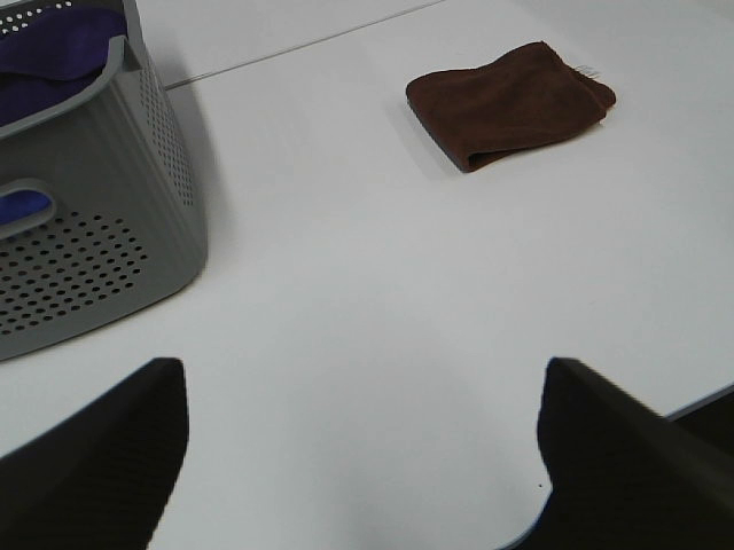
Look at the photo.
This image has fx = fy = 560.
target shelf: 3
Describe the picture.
A folded brown cloth lies on a white surface near a grey perforated basket holding dark purple-blue fabric, with two dark gripper fingers at the bottom edge.
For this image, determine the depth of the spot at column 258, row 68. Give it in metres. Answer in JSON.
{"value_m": 0.689}
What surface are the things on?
A smooth white tabletop.
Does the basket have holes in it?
Yes, the basket has many small holes.
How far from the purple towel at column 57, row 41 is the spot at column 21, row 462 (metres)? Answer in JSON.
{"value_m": 0.556}
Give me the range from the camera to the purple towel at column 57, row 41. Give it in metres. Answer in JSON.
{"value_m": 0.529}
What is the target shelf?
The target shelf is 3.
